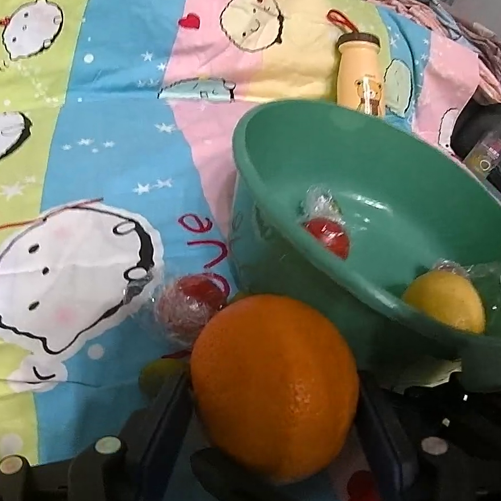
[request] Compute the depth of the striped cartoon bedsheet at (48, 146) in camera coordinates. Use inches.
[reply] Roughly 9.0 inches
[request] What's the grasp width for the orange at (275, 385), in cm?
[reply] Roughly 5.5 centimetres
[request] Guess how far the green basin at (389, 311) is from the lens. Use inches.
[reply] Roughly 4.4 inches
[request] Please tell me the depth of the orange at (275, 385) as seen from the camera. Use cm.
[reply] Roughly 9.2 centimetres
